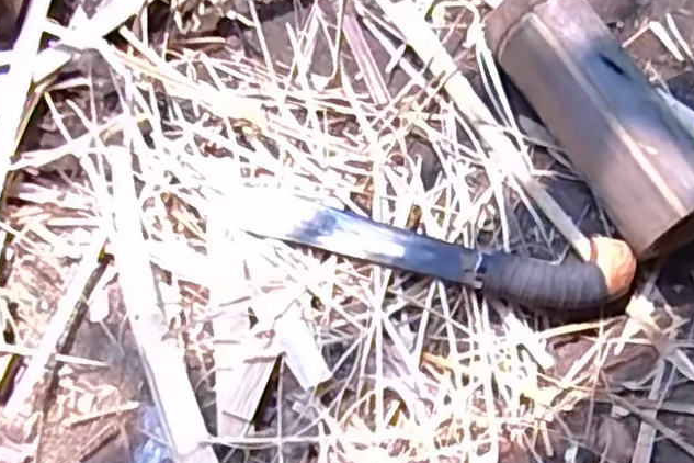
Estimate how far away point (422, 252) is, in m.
0.616
